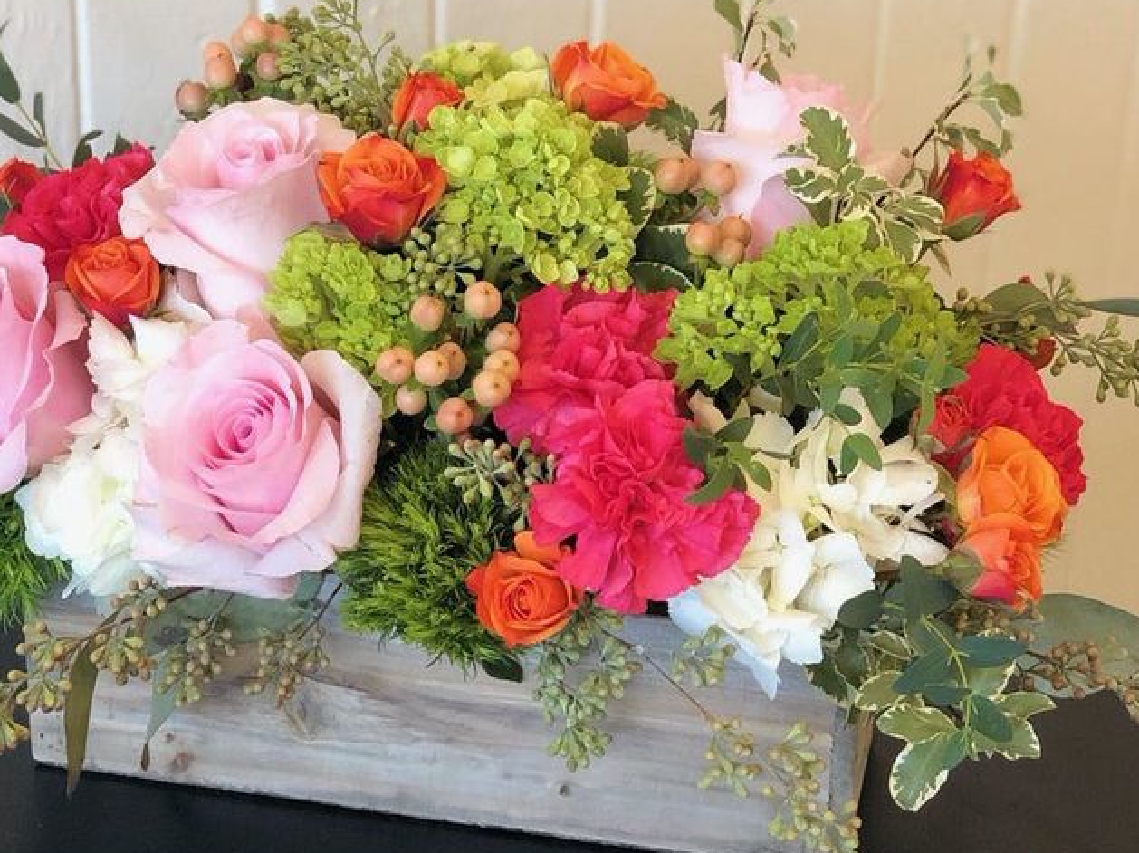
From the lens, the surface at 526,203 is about 30.5 in away.
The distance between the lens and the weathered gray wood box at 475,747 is 33.3 in.
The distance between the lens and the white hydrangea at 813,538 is 30.0 in.
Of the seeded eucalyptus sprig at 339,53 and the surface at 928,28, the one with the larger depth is the surface at 928,28.
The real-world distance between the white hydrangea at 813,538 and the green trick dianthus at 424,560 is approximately 4.7 in.
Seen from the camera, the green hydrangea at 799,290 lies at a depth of 30.1 in.
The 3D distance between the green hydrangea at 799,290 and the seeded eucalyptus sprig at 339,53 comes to 7.7 in.
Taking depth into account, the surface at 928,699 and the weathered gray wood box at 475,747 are 6.8 in apart.
